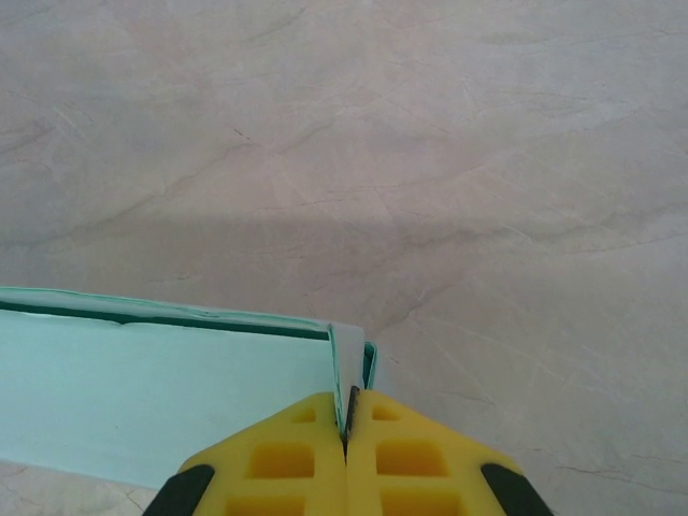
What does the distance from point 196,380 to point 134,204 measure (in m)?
0.23

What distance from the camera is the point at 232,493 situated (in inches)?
2.22

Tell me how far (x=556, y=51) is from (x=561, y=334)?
0.615ft

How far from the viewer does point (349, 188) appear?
255 millimetres

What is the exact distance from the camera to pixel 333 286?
0.747ft

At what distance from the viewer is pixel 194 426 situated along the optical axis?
99 mm

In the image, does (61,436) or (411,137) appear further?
(411,137)

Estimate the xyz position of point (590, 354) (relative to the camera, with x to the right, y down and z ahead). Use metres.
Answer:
(0.109, 0.041, 0.182)

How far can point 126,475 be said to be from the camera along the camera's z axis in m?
0.10

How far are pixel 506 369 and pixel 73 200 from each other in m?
0.32

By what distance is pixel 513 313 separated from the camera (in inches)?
7.80

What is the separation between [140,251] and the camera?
27.3 centimetres

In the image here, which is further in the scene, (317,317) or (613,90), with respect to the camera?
(613,90)

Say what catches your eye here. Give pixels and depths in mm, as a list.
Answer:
- paper box (162, 399): 100 mm

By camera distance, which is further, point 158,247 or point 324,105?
point 324,105

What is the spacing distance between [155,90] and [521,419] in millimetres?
359

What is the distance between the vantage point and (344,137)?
0.905 ft

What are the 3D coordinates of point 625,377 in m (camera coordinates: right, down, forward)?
(0.120, 0.049, 0.175)
